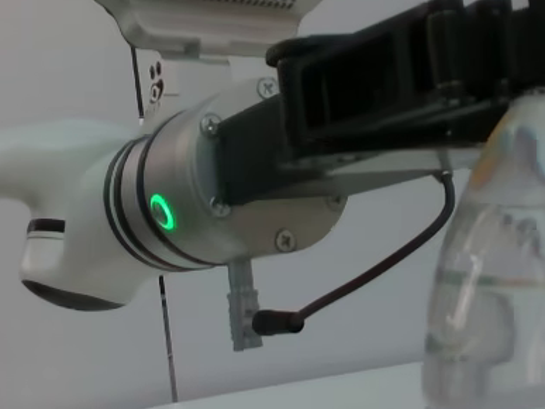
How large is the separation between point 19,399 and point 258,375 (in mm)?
207

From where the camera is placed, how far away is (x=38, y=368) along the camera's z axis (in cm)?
76.0

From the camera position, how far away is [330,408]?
2.344ft

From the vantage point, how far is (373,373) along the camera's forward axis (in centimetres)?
77.7

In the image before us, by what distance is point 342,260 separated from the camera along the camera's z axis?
786 millimetres

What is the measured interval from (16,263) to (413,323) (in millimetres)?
361

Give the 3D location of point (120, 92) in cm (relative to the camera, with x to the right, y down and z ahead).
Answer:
(-12.6, -9.4, 72.9)

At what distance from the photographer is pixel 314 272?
2.573 feet

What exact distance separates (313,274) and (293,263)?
0.02m

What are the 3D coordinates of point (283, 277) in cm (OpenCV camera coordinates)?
(1.0, 6.7, 78.1)

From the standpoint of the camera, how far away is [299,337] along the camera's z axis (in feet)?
2.60

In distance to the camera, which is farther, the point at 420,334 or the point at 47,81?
the point at 420,334

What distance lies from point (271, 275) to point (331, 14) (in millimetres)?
239

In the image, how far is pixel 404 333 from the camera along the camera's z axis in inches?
31.86

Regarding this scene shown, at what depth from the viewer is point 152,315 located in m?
0.77

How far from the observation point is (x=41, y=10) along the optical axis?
70.8cm

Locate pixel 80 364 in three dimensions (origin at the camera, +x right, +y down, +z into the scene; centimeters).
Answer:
(-16.6, 14.0, 76.6)

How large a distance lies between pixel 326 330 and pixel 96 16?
1.124 ft

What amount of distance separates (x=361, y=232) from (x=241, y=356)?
158mm
